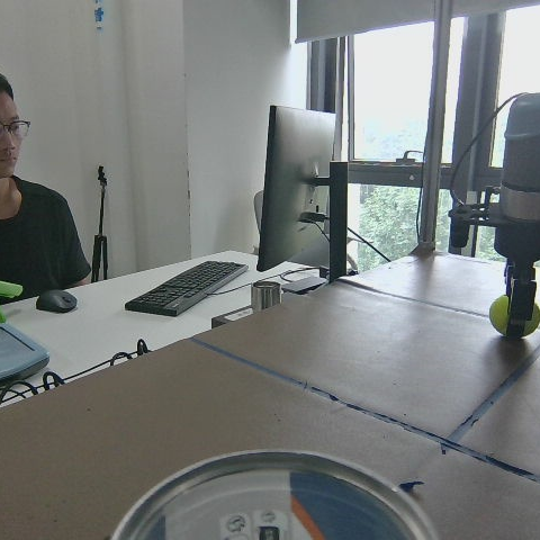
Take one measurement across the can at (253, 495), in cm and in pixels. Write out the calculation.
Actual size ≈ 22.7 cm
Edge pixels: (144, 495), (407, 495)
Apparent size = 407 - 144 = 263 px
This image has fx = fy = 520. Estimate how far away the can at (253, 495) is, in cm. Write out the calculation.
Depth = focal length * actual size / apparent size = 520 * 22.7 / 263 = 44.9 cm
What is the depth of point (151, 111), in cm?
237.6
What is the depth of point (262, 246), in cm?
101.4
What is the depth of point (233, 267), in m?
1.52
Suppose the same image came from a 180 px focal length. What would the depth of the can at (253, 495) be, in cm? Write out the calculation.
Depth = focal length * actual size / apparent size = 180 * 22.7 / 263 = 15.5 cm
